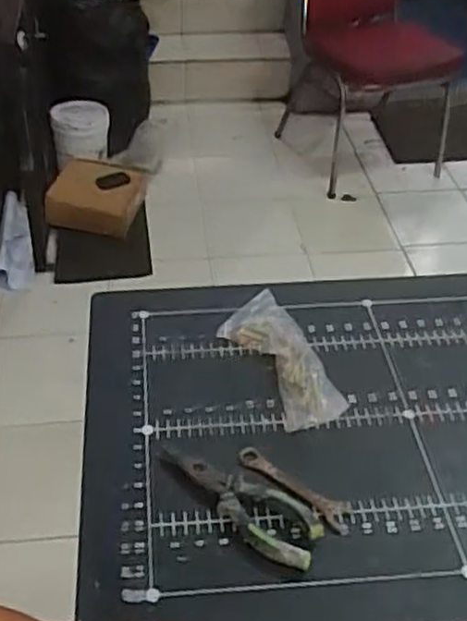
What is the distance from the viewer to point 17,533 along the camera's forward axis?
164.3 cm

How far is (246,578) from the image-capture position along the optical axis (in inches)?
23.30

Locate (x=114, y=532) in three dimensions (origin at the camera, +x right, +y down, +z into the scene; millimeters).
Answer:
(-99, 185, 614)

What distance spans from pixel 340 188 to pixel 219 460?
2315 millimetres

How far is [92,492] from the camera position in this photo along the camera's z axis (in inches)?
25.31

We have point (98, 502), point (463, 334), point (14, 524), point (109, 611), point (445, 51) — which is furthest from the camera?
point (445, 51)

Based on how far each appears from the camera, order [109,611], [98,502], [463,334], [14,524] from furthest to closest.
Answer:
[14,524] → [463,334] → [98,502] → [109,611]

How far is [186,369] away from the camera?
0.763 m

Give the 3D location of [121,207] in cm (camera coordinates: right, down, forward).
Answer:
(-40.7, -37.4, 263.5)

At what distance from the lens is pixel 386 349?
0.798 metres

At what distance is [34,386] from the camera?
2043 millimetres

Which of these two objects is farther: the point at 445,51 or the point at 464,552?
the point at 445,51

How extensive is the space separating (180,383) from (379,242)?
1.986m

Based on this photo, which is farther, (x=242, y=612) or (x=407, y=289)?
(x=407, y=289)

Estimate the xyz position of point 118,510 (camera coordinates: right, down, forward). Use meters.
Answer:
(-0.098, 0.171, 0.629)

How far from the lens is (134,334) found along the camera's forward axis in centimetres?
79.3

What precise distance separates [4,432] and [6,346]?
370mm

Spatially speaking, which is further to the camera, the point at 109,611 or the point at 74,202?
the point at 74,202

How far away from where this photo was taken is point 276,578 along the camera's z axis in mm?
592

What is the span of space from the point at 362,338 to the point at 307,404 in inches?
5.06

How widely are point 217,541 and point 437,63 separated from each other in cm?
226.5

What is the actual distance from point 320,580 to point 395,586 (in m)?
0.059

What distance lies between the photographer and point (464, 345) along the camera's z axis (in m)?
0.813
